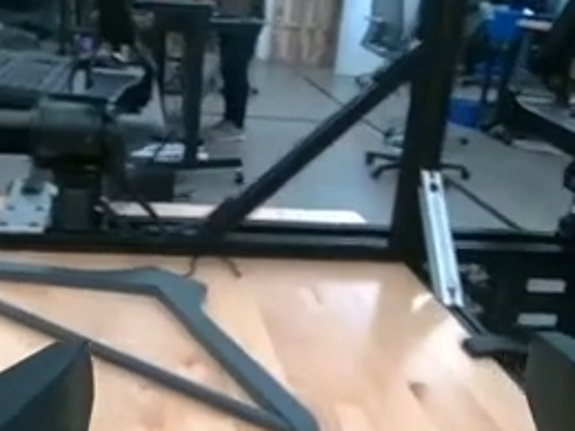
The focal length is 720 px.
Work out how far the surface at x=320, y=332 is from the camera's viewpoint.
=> 62.3cm.
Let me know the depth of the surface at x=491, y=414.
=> 52.9cm.
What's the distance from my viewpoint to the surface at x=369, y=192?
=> 434.4cm.
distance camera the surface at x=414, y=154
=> 78.2cm.
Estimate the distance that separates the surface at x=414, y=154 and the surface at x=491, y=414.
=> 32.9cm.
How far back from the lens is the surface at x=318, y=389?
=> 53.4cm.
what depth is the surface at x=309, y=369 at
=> 56.2cm.
